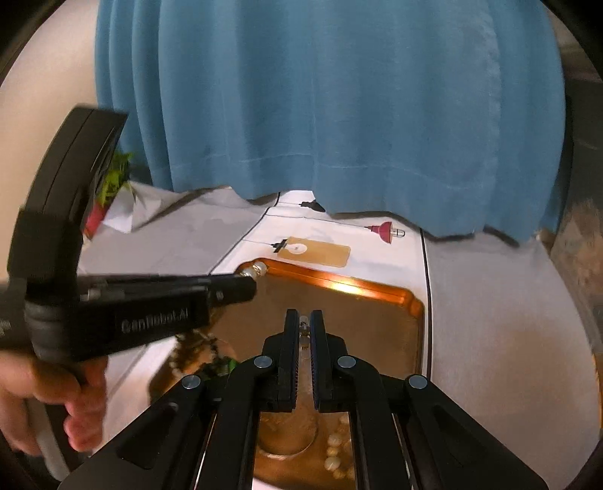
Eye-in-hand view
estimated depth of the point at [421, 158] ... 12.3 inches.
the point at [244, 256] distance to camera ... 14.8 inches.
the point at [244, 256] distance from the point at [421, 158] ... 13.0 inches.
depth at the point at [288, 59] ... 13.1 inches.
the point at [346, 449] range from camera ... 5.5 inches.
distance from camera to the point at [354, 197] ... 15.9 inches.
